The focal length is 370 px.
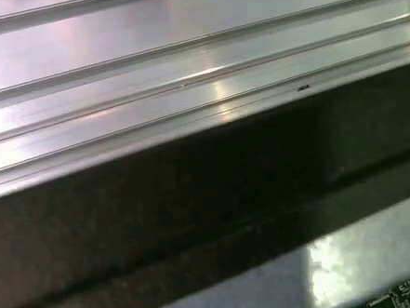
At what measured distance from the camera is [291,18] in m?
0.236

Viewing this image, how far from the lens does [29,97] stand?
0.636ft

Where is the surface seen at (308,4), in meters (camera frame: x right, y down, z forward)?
(0.067, -0.097, 0.239)

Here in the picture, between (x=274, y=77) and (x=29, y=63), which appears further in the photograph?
(x=274, y=77)

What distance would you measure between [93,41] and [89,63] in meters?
0.013

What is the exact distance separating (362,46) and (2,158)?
0.227m

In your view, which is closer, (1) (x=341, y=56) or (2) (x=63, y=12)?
(2) (x=63, y=12)

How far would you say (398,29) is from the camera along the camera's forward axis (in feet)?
0.832

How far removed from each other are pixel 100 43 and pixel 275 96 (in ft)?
0.350

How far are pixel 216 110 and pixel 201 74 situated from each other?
0.93 inches

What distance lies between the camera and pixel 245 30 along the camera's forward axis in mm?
228

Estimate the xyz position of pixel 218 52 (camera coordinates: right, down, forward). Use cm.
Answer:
(0.8, -6.1, 22.2)

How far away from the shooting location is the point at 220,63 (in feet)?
0.725

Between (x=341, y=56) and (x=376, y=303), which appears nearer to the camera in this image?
(x=376, y=303)

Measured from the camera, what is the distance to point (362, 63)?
0.793 ft

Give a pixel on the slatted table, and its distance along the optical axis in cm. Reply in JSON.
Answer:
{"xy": [139, 68], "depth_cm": 20.9}

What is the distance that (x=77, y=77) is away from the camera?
20.1 cm

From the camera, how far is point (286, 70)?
229 mm
